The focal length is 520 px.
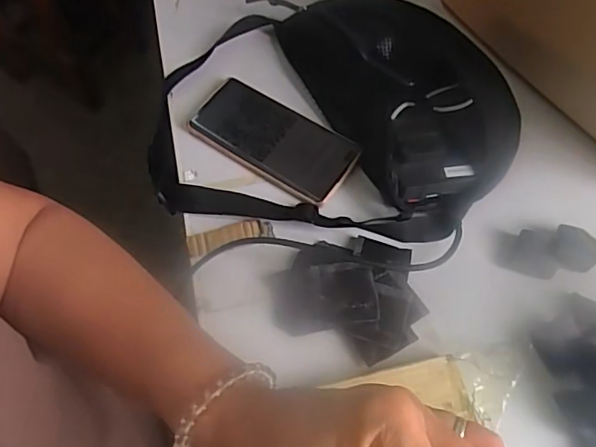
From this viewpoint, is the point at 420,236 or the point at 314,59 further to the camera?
the point at 314,59

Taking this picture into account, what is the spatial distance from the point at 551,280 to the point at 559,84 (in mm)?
206

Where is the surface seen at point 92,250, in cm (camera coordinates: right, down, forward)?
(-12.6, 1.6, 31.7)

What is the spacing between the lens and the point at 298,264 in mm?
444

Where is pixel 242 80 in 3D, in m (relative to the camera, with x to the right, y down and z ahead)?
(-0.058, -0.150, 0.543)

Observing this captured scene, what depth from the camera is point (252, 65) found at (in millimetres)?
556

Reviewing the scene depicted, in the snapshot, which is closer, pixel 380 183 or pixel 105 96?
pixel 380 183

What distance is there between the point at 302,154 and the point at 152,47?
3.989 feet

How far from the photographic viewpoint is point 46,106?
157.0 cm

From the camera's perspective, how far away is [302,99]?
536 millimetres

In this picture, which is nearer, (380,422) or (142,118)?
(380,422)

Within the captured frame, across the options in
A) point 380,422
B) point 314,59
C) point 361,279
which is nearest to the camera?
point 380,422

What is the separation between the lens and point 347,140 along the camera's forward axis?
0.500 metres

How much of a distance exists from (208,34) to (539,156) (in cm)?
37.7

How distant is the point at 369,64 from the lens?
0.506 metres

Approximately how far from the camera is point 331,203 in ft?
1.570

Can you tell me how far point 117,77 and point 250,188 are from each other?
4.135ft

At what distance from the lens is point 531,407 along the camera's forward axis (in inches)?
15.26

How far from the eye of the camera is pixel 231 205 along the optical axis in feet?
1.576

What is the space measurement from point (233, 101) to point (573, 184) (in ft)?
1.110

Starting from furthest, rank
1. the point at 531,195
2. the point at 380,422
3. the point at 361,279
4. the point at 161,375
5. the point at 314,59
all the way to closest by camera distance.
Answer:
the point at 314,59 → the point at 531,195 → the point at 361,279 → the point at 161,375 → the point at 380,422

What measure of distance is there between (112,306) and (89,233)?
7.0 centimetres

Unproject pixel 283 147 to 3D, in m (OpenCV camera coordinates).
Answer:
(-0.014, -0.073, 0.499)
